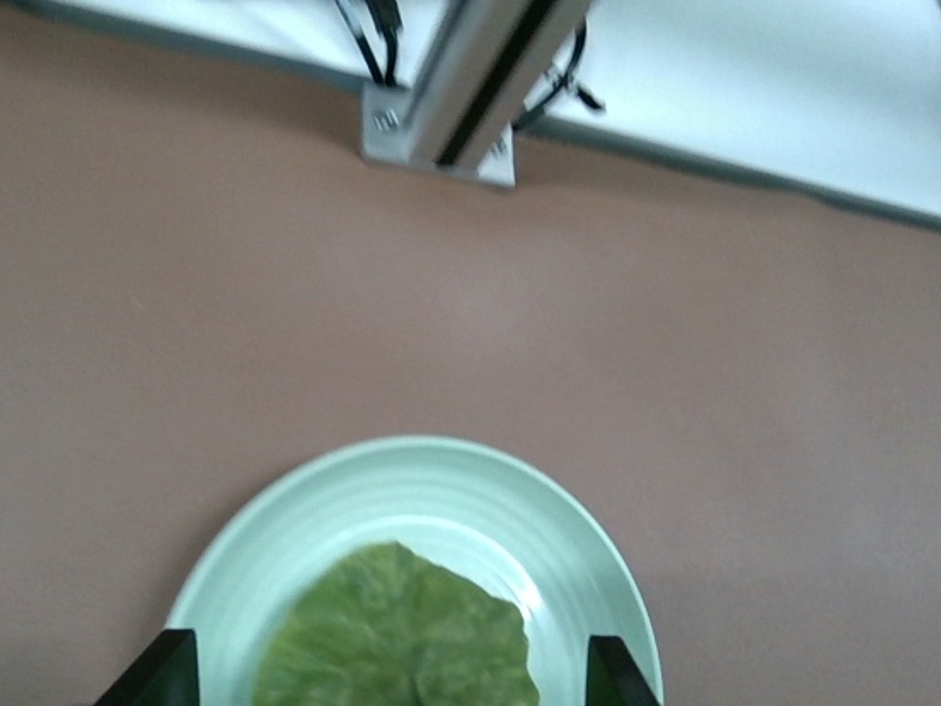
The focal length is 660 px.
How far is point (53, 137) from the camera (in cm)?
27.0
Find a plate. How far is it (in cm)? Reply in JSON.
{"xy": [398, 486], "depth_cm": 27.1}
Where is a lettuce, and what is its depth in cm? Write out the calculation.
Pixel: (398, 684)
Edge pixels: (254, 680), (532, 680)
Size in the image = 532 - 254 = 278 px
Real size ≈ 11.0 cm
Depth = focal length × real size / size in the image = 660 × 11.0 / 278 = 26.1 cm
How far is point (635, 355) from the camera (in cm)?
34.6
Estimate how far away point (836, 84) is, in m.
0.456
